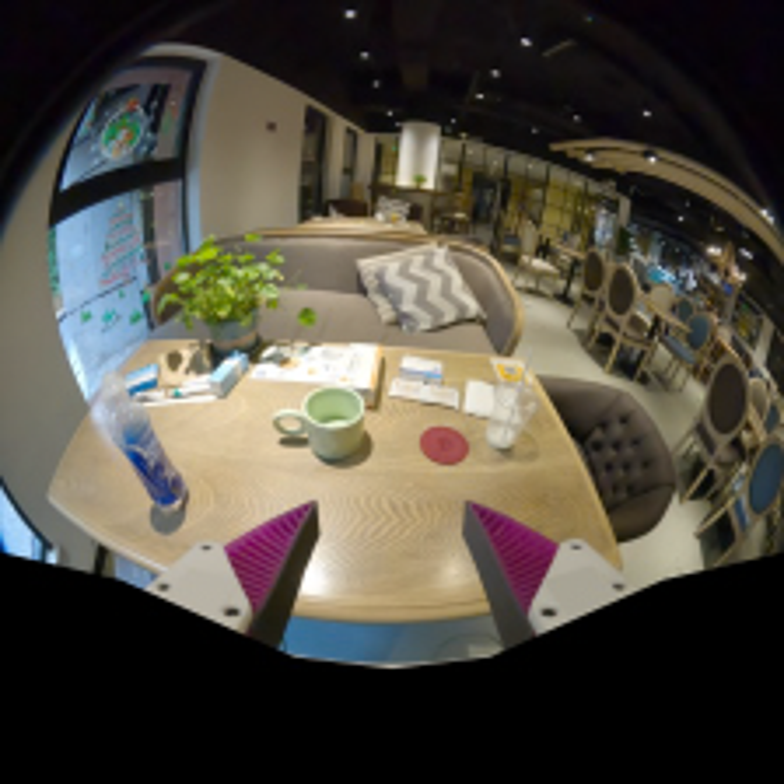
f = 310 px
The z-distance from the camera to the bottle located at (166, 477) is 13.3 inches.
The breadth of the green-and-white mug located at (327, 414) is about 4.3 inches.
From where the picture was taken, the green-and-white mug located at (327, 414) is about 21.3 inches away.
